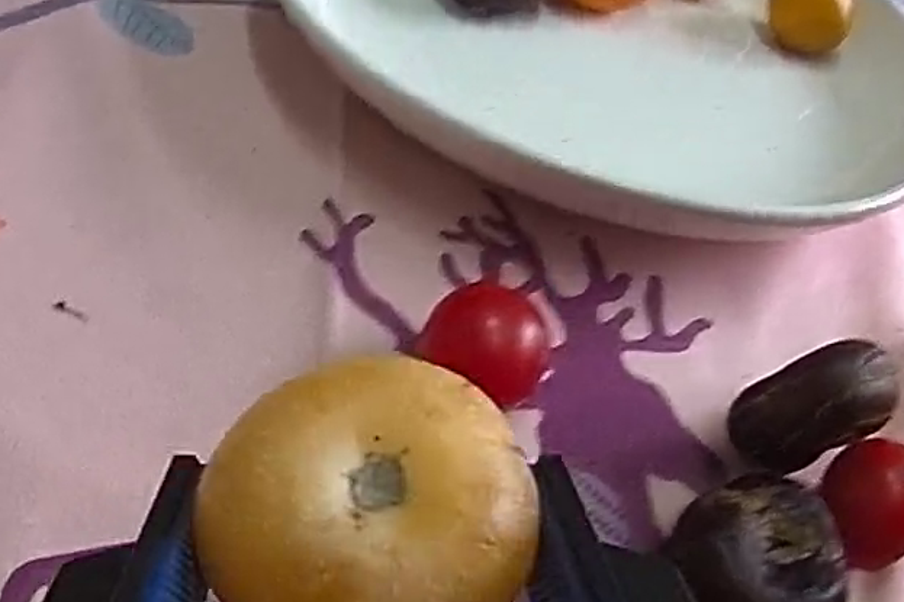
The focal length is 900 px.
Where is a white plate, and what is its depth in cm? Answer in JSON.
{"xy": [662, 115], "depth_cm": 28.5}
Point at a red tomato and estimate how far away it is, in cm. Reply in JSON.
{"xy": [485, 331], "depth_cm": 19.2}
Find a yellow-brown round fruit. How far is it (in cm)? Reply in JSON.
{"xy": [363, 527], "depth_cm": 9.8}
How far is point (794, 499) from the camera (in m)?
0.176
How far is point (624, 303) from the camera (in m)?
0.233
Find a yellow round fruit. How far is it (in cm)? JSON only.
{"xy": [807, 10], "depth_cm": 30.7}
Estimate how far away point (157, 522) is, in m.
0.102
